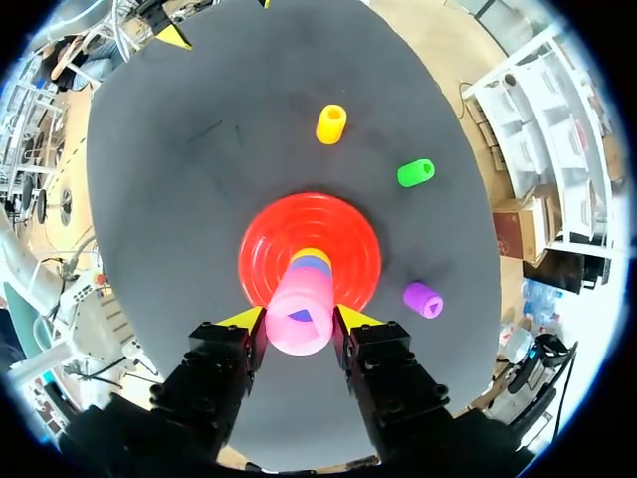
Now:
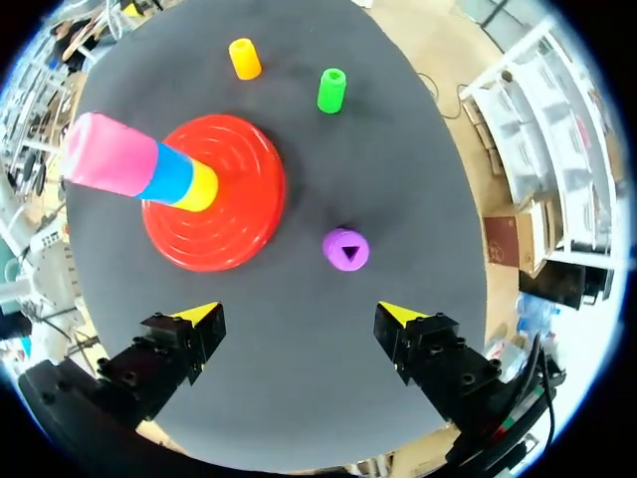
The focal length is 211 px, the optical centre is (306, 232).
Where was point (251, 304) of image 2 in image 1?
hidden
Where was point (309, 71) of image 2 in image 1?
[385, 137]
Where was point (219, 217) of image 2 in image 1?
[335, 292]
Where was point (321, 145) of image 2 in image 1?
[403, 219]
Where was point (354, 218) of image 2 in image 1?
[427, 274]
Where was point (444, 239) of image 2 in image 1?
[477, 275]
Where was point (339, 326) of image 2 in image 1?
[410, 345]
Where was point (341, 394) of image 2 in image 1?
hidden
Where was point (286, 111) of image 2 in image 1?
[373, 185]
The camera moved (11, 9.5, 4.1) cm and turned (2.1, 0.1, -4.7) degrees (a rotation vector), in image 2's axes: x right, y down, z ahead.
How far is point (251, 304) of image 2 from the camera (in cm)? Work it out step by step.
In image 1: hidden, so can't triangulate
Estimated depth ≈ 21.7 cm
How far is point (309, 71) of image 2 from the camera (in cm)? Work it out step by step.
In image 1: (385, 137)
Lens distortion: too large to triangulate
Estimated depth ≈ 20.6 cm
